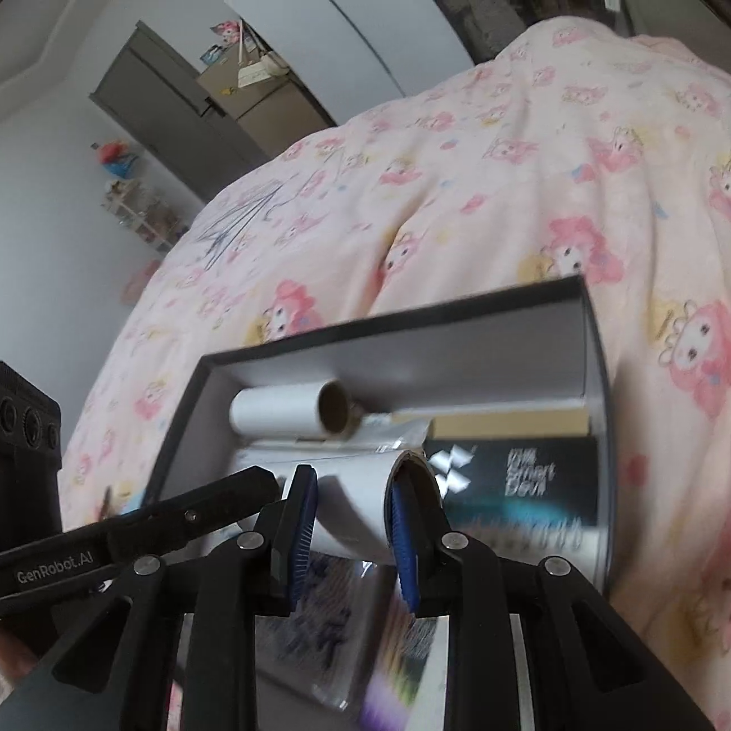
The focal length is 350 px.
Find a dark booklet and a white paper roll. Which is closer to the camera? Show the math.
Dark booklet: pixel (518, 478), depth ≈ 15.9 cm
White paper roll: pixel (282, 416), depth ≈ 25.8 cm
Depths: 15.9 < 25.8
Closer: dark booklet
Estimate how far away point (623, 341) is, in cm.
17.3
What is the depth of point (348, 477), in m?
0.11
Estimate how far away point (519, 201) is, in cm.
25.4
